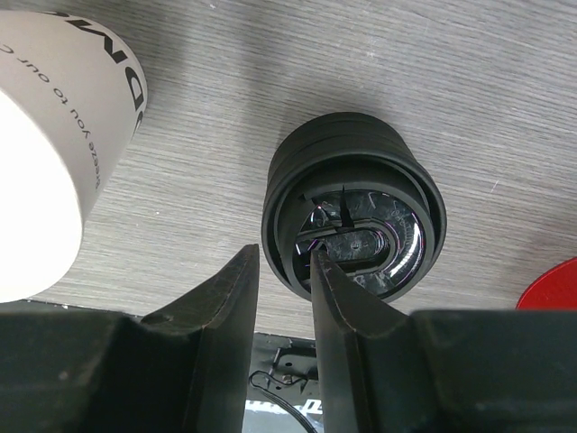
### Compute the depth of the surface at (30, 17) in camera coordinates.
roughly 0.123 meters

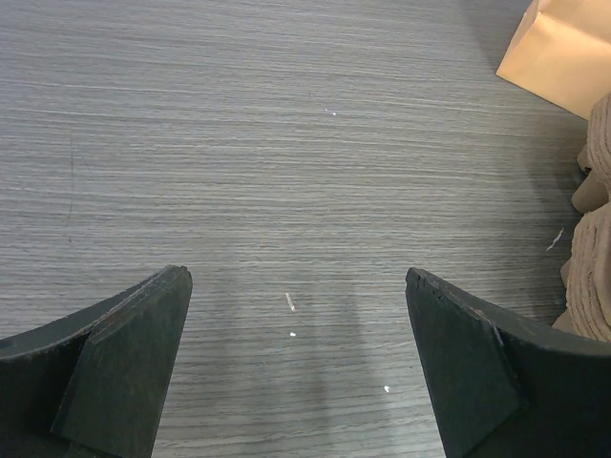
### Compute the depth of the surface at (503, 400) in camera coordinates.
roughly 0.080 meters

